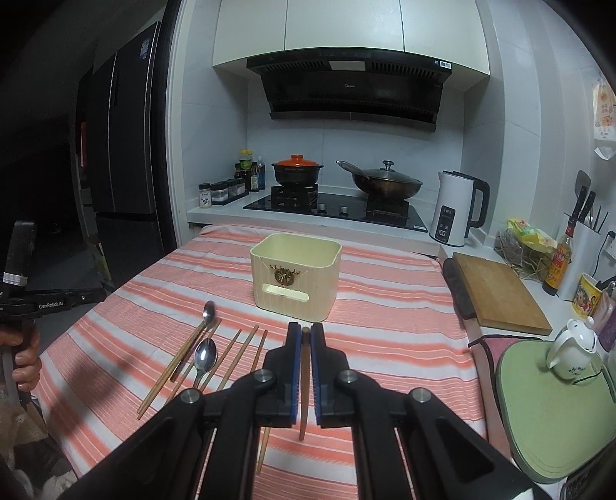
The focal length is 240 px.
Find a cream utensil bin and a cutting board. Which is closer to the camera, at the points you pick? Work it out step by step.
Cream utensil bin: pixel (296, 269), depth: about 41.1 cm
Cutting board: pixel (503, 304), depth: about 36.5 cm
Compare the depths: 36.5 < 41.1
Answer: cutting board
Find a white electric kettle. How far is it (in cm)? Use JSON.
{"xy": [452, 221], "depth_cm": 65.1}
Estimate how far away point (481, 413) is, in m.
0.23
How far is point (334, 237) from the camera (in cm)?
80.0
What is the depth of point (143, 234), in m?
1.02
